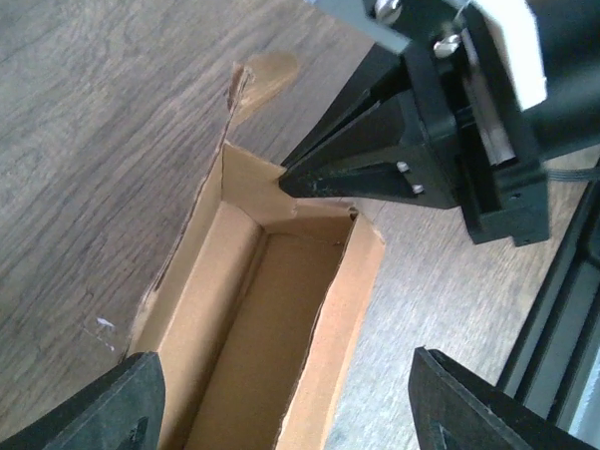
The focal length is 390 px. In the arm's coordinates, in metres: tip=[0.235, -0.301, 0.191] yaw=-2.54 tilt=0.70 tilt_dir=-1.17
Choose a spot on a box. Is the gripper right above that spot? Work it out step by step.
Box: at (253, 308)
Spot straight below the gripper: (247, 347)
Gap right in the image ≈ 0.004 m
Gap up in the image ≈ 0.025 m
Image right, in the arm's axes = (cos(yaw), sin(yaw)) = (cos(-2.54), sin(-2.54)) = (-0.824, -0.566)
Image up, in the arm's axes = (-sin(yaw), cos(yaw)) = (0.566, -0.824)
Move = gap right * image right + gap up * image up = 0.004 * (-0.824, -0.566) + 0.025 * (0.566, -0.824) = (0.011, -0.023) m
New position = tip + move = (0.235, -0.301) + (0.011, -0.023) = (0.246, -0.324) m
Distance to move = sqrt(0.011^2 + (-0.023)^2) = 0.025 m
Lined up (within 0.02 m)? 0.025 >= 0.02, so no
